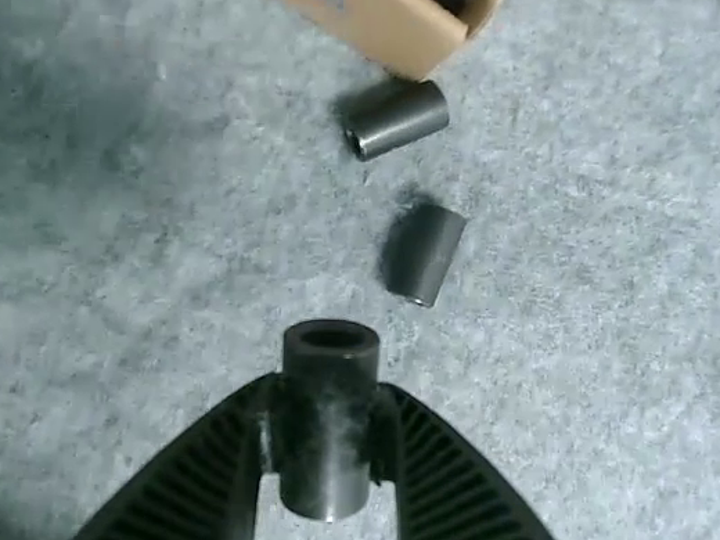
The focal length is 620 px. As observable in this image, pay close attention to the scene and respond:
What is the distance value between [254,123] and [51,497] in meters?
0.141

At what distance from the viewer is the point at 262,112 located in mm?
218

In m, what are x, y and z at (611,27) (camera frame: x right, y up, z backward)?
(0.097, 0.094, -0.244)

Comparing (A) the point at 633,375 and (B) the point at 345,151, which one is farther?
(A) the point at 633,375

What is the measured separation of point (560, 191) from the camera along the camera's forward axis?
24.0 cm

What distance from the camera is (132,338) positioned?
20.9cm

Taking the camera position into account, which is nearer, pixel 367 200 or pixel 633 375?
pixel 367 200

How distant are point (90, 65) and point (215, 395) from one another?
11.7cm

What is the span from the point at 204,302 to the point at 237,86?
0.246ft

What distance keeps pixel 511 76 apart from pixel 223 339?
0.470ft

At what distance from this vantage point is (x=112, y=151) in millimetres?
208

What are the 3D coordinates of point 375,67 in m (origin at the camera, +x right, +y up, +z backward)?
(0.006, 0.073, -0.226)

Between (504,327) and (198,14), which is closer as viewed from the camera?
(198,14)

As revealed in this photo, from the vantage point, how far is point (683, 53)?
0.820 feet

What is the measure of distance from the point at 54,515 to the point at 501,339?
0.165 meters

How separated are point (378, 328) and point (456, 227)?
4.6 cm

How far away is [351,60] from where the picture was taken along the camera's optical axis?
0.224 m

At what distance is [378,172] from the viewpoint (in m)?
0.226

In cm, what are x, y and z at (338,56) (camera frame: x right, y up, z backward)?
(-0.8, 7.6, -22.3)

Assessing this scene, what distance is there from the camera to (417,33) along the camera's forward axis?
18.9cm

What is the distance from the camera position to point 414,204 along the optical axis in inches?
8.99
